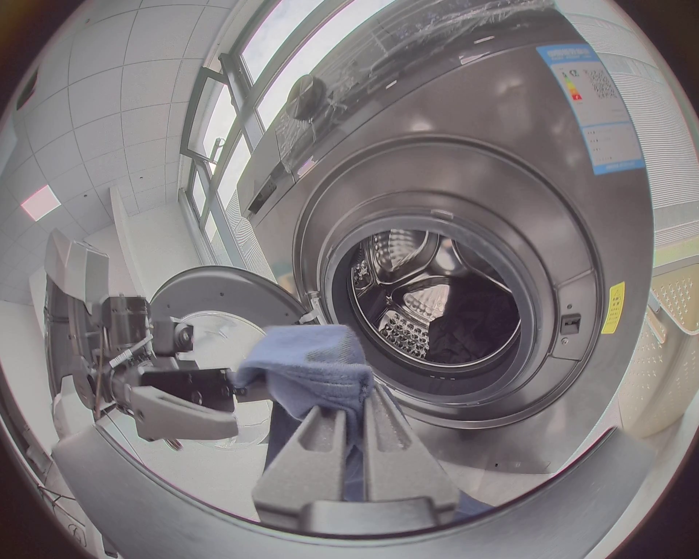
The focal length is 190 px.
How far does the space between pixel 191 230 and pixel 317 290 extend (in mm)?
3606

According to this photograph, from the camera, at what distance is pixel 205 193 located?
2.005 meters

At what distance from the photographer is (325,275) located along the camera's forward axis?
11.91 inches

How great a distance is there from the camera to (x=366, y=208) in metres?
0.212

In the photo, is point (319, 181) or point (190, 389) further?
point (319, 181)

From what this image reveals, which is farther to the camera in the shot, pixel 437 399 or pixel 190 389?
pixel 437 399

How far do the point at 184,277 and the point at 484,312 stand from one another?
0.605 meters

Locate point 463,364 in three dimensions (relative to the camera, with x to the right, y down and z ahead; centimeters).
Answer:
(21.2, 15.8, 30.1)

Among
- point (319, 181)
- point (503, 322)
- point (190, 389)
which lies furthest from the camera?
point (503, 322)

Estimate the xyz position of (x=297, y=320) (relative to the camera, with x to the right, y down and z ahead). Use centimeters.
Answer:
(-9.8, 7.6, 34.2)

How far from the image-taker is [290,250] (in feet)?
1.095

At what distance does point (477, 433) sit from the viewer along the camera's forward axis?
0.237 metres

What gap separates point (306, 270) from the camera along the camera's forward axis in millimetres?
336

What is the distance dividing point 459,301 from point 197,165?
3.114m

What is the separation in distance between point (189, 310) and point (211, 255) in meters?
3.262

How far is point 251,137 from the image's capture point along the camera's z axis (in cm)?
115.1

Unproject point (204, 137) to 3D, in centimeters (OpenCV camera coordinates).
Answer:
(-184.6, -181.7, 166.1)

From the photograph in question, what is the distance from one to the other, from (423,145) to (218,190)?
2.741 m

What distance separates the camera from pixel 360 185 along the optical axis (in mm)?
200

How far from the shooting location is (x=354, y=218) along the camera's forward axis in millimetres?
228

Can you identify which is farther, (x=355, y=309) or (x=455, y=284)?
(x=455, y=284)

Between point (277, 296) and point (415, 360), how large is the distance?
30.7cm

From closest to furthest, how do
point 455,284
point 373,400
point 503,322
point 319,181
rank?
point 373,400, point 319,181, point 503,322, point 455,284
